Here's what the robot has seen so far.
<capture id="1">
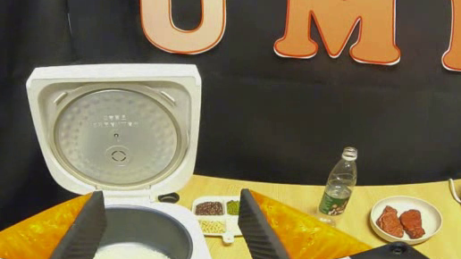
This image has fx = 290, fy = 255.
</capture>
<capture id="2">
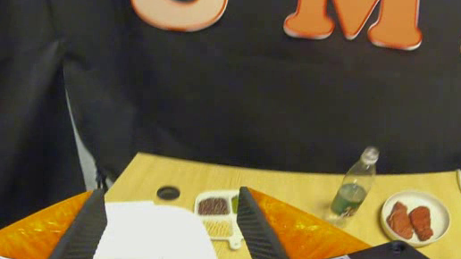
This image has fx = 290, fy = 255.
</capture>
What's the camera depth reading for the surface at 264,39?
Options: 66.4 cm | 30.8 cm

66.4 cm

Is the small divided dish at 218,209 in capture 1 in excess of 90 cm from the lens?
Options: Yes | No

No

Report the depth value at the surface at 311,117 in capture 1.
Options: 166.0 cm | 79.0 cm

79.0 cm

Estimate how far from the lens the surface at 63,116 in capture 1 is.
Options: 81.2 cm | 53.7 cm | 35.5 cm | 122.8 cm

35.5 cm

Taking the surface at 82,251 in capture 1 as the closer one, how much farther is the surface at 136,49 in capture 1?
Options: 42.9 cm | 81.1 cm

81.1 cm

